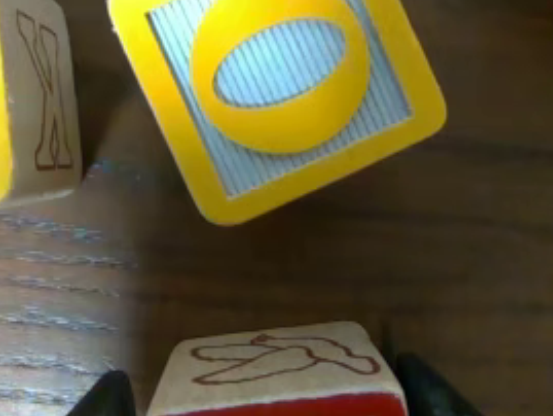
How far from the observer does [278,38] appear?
0.073m

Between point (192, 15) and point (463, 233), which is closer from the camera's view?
point (192, 15)

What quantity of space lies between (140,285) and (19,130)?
3.6cm

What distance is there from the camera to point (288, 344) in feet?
0.318

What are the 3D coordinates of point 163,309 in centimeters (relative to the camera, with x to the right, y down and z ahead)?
(-1.8, 1.6, 10.3)

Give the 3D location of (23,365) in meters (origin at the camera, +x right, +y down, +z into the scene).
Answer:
(-0.040, 0.025, 0.103)

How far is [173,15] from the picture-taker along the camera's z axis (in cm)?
7.2

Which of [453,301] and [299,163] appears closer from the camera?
[299,163]

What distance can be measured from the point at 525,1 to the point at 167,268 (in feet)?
0.224

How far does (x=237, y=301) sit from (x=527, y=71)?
2.23 inches

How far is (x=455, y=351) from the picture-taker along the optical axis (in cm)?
10.5

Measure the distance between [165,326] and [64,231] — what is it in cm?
2.1

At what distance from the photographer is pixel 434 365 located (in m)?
0.105

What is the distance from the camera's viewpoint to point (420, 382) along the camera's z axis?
0.085 m

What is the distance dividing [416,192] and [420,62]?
3.4 cm

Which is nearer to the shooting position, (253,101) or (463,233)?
(253,101)

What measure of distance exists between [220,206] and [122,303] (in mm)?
38

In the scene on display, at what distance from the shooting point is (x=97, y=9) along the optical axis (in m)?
0.100

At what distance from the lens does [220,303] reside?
10.4 centimetres

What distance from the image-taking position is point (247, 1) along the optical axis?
0.071 meters

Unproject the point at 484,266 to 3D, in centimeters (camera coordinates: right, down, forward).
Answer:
(3.2, 0.9, 10.5)
